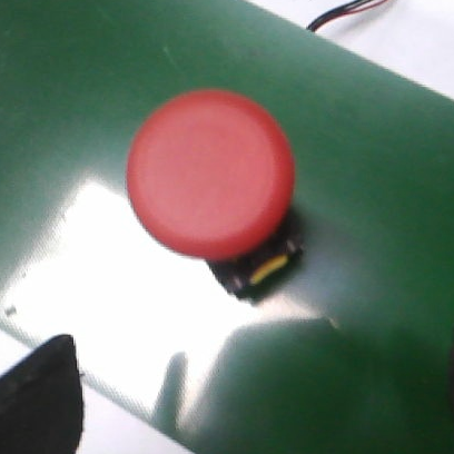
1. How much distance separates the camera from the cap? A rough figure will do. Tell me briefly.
Close to 12 cm.
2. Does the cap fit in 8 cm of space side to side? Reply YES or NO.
YES
